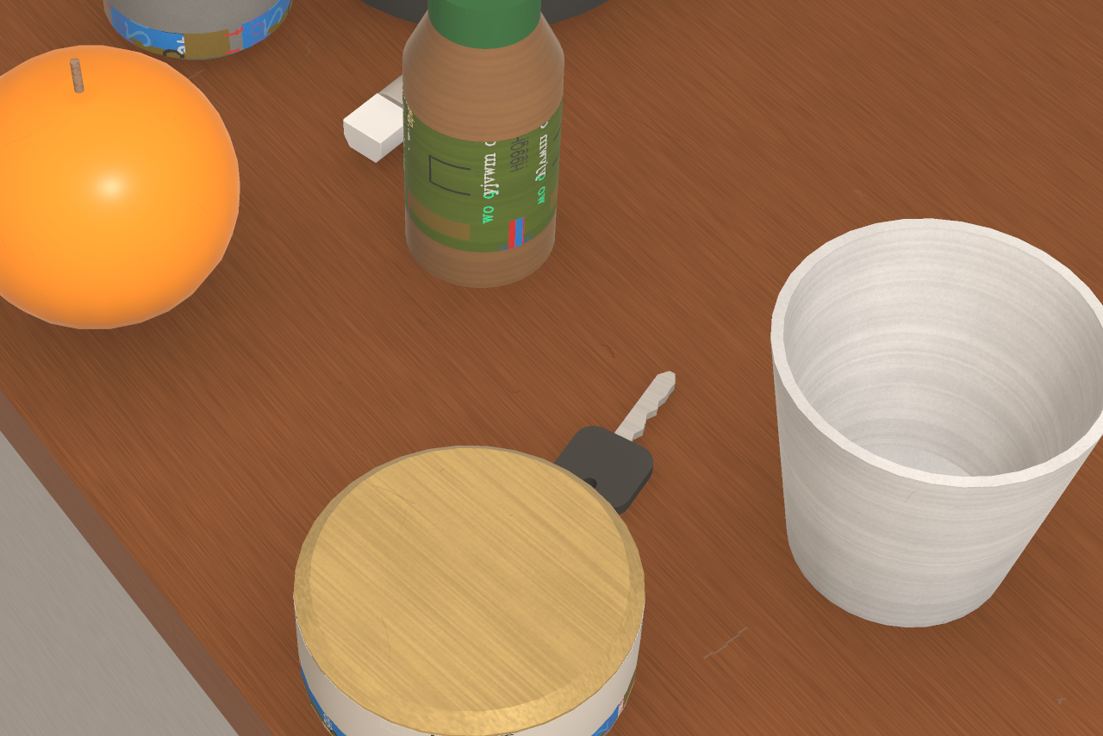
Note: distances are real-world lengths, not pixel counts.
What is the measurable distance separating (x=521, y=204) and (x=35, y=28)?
0.617 ft

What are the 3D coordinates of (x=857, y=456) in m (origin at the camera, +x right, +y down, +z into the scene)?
(0.070, 0.020, 0.517)

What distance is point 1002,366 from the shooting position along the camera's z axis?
583mm

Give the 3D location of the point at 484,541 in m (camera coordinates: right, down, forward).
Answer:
(-0.016, 0.042, 0.549)

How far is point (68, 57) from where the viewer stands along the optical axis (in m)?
0.603

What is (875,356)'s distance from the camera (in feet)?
1.938

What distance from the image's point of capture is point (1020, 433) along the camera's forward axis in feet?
1.918

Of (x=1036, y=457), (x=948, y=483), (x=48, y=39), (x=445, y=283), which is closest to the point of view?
(x=948, y=483)

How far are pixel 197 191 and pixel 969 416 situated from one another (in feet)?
0.699

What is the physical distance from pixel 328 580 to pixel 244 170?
0.591 ft

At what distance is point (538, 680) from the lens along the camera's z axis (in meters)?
0.524

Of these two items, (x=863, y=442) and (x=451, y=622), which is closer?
(x=451, y=622)

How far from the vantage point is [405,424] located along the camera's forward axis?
0.616 meters

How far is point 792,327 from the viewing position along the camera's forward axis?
555mm

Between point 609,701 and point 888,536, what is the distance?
78 mm

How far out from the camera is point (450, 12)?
583mm

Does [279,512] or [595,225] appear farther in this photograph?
[595,225]
